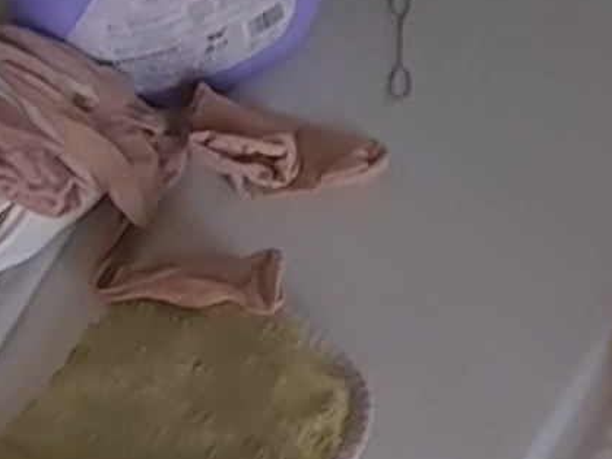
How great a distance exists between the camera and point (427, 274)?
0.53 metres

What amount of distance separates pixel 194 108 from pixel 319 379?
0.16m

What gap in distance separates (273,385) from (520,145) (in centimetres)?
22.5

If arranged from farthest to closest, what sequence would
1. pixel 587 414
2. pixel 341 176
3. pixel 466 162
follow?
pixel 466 162, pixel 341 176, pixel 587 414

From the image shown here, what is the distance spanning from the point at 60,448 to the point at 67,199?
4.64 inches

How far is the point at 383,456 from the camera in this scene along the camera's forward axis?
0.51 metres

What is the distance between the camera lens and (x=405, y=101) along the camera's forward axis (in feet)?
1.72

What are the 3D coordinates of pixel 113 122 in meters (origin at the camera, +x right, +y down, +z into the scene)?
(-0.099, -0.055, 0.482)

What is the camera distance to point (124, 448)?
422 millimetres

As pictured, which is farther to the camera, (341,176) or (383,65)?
(383,65)

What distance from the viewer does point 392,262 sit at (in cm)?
52.8

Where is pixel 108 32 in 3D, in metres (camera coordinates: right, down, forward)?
(-0.096, -0.096, 0.466)

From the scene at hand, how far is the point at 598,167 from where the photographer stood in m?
0.52

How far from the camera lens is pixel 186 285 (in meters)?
0.42

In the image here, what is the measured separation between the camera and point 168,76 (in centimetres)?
50.2

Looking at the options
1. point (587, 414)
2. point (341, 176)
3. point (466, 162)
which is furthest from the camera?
point (466, 162)

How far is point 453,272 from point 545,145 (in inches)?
3.70

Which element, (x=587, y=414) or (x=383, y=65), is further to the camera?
(x=383, y=65)

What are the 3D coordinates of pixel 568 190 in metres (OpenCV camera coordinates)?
(0.156, -0.024, 0.518)

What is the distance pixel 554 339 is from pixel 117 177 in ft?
0.85

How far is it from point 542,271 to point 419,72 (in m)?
0.14

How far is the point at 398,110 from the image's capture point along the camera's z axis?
1.716 feet

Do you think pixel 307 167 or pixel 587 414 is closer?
pixel 587 414
